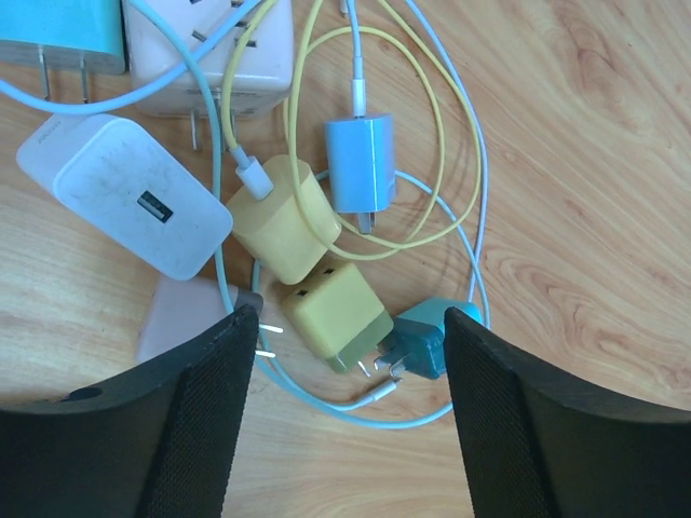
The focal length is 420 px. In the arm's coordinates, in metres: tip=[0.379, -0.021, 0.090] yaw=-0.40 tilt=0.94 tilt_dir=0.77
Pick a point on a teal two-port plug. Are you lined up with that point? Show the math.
Teal two-port plug: pixel (414, 348)
Going straight down, the gripper lands at: (292, 302)
Gap right in the picture ≈ 0.064 m
Gap up in the picture ≈ -0.026 m
Picture right, in the arm's axes = (cos(yaw), sin(yaw)) = (cos(-0.40), sin(-0.40)) = (0.921, -0.389)
Picture up, in the arm's axes = (-sin(yaw), cos(yaw)) = (0.389, 0.921)
Move = gap right * picture right + gap up * picture up = 0.064 * (0.921, -0.389) + (-0.026) * (0.389, 0.921) = (0.049, -0.049) m
Target = tip + move = (0.379, -0.021) + (0.049, -0.049) = (0.428, -0.070) m
Length of the move = sqrt(0.049^2 + (-0.049)^2) = 0.069 m
Lined up (within 0.02 m)? 0.069 >= 0.02, so no
